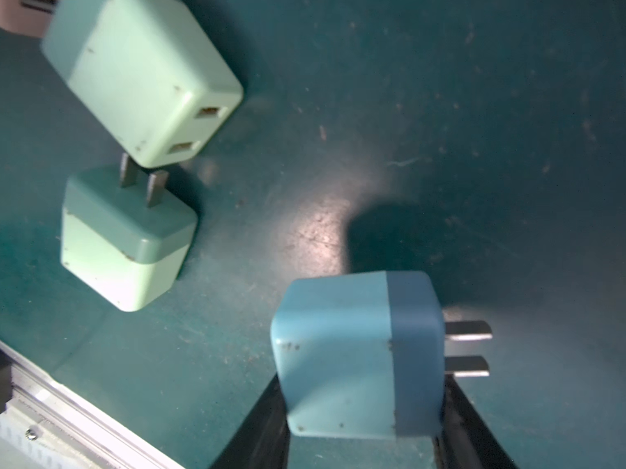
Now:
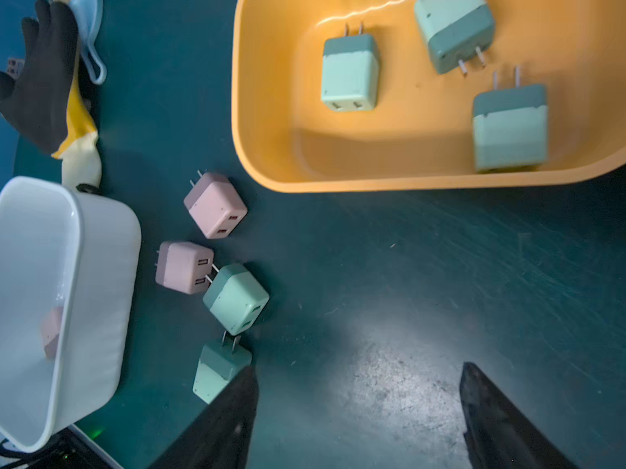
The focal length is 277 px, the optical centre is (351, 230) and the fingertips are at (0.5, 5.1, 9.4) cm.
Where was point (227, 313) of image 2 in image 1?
[119, 100]
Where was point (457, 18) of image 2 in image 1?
out of view
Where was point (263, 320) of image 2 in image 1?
[226, 149]
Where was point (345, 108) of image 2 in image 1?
out of view
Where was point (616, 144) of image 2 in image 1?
out of view
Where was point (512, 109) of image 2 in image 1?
out of view
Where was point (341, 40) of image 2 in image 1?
out of view
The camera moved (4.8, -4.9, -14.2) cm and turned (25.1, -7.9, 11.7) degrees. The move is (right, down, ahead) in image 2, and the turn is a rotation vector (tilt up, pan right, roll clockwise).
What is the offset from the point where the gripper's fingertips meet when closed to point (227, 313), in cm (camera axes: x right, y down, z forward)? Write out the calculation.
In image 1: (119, 100)
Lens distortion: small
Corrected for the turn = (119, 100) rotated by (-25.1, 7.9, -11.7) degrees = (182, 272)
Parallax in x = 182 − 227 = -45 px
Pixels from centre = 182 − 351 = -169 px
Depth = (focal length × move right − pixels from centre × move ahead) / parallax = (277 × 4.8 − (-169) × (-14.2)) / (-45) = (1329.6 − 2399.8) / (-45) = -1070.2 / (-45) = 23.8 cm
Right of the camera ≈ -10.7 cm
Down from the camera ≈ 6.7 cm
From the fingertips = (right, down, depth) − fingertips = (-10.7, 6.7, 23.8) − (0.5, 5.1, 9.4) = (-11.2, 1.6, 14.4) cm
Between the fingers? no
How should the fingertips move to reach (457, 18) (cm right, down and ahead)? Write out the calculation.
In image 1: out of view, so can't triangulate
Estimated depth ≈ 18.2 cm
Right of the camera ≈ 6.9 cm
Down from the camera ≈ -13.0 cm
From the fingertips = (right, down, depth) − fingertips = (6.9, -13.0, 18.2) − (0.5, 5.1, 9.4) = (6.4, -18.1, 8.8) cm
Between the fingers? no
